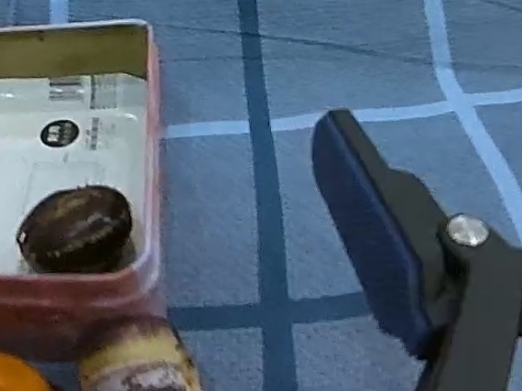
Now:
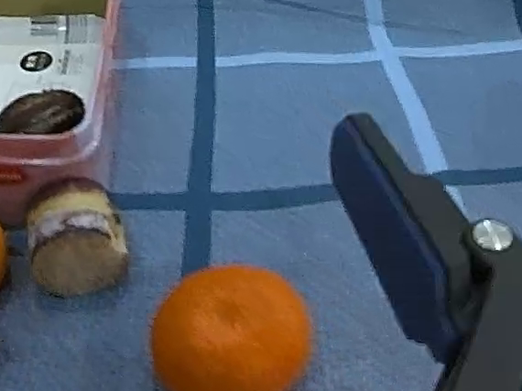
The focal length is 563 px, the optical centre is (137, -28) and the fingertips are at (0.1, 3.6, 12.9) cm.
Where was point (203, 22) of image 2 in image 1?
[252, 77]
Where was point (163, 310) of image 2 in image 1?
out of view
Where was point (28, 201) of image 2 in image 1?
[77, 344]
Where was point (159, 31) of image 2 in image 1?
[201, 89]
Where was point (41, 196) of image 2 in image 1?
[94, 341]
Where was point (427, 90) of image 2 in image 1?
[508, 144]
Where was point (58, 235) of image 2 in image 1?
out of view
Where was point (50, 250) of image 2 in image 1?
out of view
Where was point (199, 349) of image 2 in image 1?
out of view
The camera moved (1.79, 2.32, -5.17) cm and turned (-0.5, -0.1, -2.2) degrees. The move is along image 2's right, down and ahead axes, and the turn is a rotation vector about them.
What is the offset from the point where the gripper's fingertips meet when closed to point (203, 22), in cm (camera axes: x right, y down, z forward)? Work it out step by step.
Same point in image 1: (252, 77)
Lens distortion: small
With the camera's turn undone = (252, 77) rotated by (0.5, 0.1, 2.2) degrees = (249, 76)
Shift in y = 76 - 22 = 54 px
Pixels from centre = 76 - (-28) = 104 px
Depth = (focal length · move down - pixels from centre · move ahead) / shift = (563 · 2.32 - 104 · (-5.17)) / 54 = (1306.16 - (-537.68)) / 54 = 1843.84 / 54 = 34.1 cm
Right of the camera = (x - centre x) · depth / focal length = (203 - 137) · 34.1 / 563 = 4.0 cm
Down from the camera = (y - centre y) · depth / focal length = (22 - (-28)) · 34.1 / 563 = 3.0 cm
From the fingertips = (right, down, depth) - fingertips = (4.0, 3.0, 34.1) - (0.1, 3.6, 12.9) = (3.9, -0.6, 21.2) cm
Between the fingers? no
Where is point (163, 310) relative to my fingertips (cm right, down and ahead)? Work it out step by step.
Same point in image 1: out of view, so can't triangulate
Estimated depth ≈ 14.0 cm
Right of the camera ≈ 0.7 cm
Down from the camera ≈ 9.7 cm
From the fingertips = (right, down, depth) - fingertips = (0.7, 9.7, 14.0) - (0.1, 3.6, 12.9) = (0.6, 6.1, 1.1) cm
Between the fingers? no
